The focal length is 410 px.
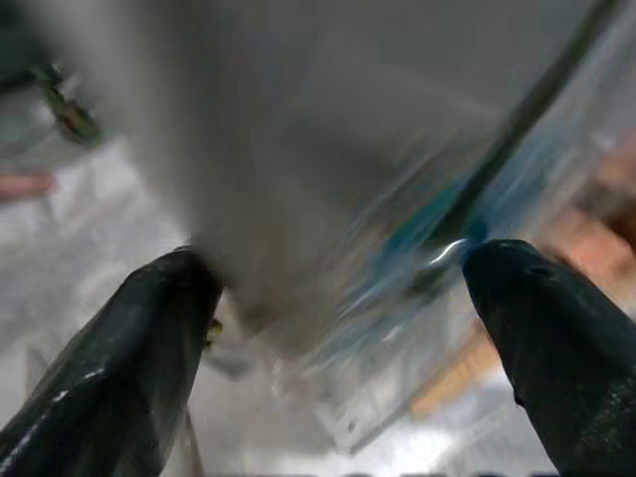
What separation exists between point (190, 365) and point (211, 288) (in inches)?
0.70

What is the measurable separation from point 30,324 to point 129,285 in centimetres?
102.5

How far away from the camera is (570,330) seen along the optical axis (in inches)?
2.54

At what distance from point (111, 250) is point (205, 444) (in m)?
0.482

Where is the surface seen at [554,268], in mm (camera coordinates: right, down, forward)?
(43, 5, 74)

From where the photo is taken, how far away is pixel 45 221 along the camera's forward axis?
3.294 ft

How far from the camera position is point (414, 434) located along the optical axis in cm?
72.3

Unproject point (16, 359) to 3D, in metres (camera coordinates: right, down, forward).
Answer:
(-0.643, 0.253, 0.848)

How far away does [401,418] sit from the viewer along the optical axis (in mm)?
737

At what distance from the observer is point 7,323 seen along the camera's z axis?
89.1 cm

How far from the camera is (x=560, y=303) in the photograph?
68mm

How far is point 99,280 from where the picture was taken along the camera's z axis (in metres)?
0.905

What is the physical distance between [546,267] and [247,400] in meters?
0.822

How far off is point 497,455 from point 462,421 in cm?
7.4

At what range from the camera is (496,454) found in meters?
0.695

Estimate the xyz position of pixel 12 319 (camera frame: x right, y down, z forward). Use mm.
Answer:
(-687, 179, 894)

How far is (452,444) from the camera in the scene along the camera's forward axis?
0.709 metres
